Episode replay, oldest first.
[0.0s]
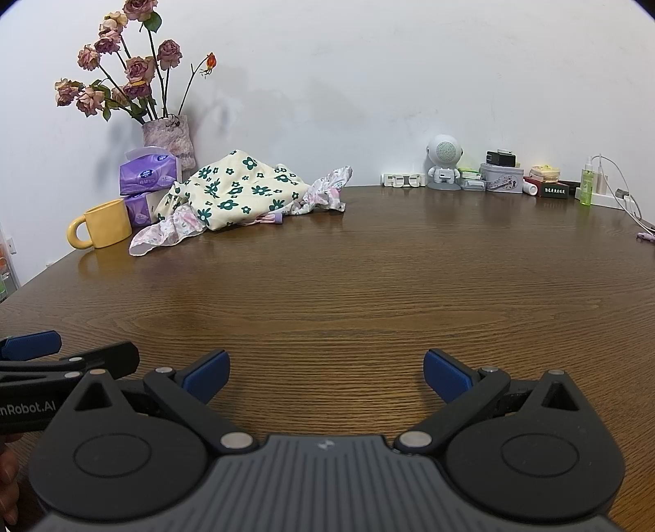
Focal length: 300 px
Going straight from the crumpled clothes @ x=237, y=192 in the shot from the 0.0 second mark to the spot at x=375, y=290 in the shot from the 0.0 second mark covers 34 cm.
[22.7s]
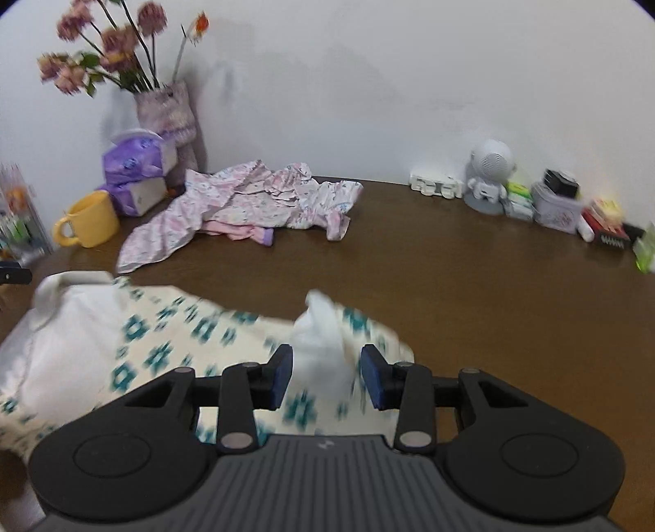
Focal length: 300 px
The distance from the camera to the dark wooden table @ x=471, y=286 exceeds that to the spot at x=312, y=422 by 13 cm.
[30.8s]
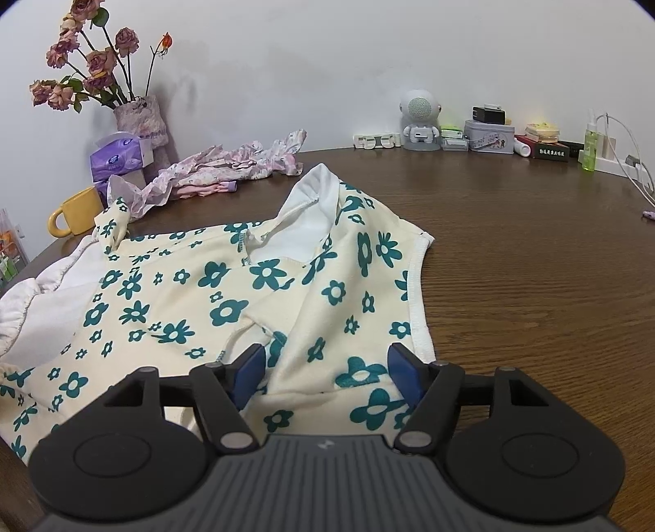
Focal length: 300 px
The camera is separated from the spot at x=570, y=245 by 24 cm.
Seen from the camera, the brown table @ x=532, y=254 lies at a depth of 23 cm.
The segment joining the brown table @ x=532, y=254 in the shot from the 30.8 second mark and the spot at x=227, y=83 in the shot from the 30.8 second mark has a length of 73 cm.
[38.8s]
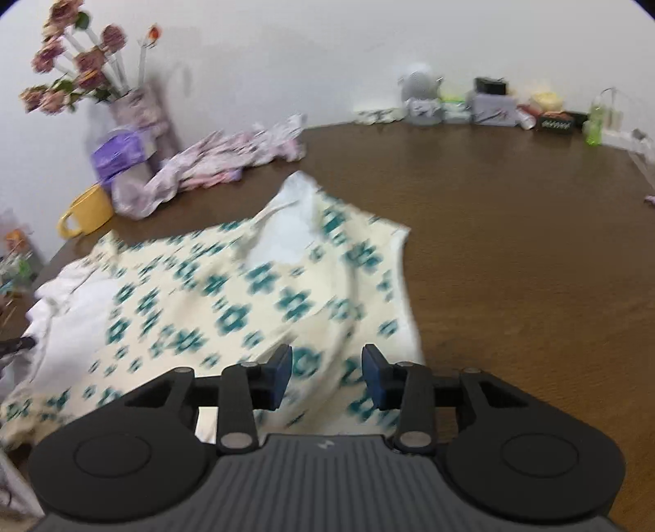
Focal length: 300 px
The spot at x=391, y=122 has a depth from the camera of 59 cm.
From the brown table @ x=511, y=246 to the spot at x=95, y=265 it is 54 cm.
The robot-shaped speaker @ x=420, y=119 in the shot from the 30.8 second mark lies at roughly 56 cm from the camera.
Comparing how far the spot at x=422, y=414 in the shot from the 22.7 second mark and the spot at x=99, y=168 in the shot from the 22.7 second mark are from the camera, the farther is the spot at x=99, y=168 in the shot from the 22.7 second mark.
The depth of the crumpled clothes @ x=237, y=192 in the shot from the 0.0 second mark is 50 cm.
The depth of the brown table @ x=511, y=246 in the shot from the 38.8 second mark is 25 cm.
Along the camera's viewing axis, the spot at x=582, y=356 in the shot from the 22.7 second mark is 26 cm out.
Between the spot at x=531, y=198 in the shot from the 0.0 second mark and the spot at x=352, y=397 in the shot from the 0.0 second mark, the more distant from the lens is the spot at x=531, y=198 in the shot from the 0.0 second mark.
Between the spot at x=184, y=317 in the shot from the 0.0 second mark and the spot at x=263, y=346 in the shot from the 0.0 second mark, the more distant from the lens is the spot at x=184, y=317 in the shot from the 0.0 second mark.
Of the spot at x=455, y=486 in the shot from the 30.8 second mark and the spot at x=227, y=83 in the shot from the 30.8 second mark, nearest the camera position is the spot at x=455, y=486 in the shot from the 30.8 second mark.
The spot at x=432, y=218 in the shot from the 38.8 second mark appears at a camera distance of 30 cm.
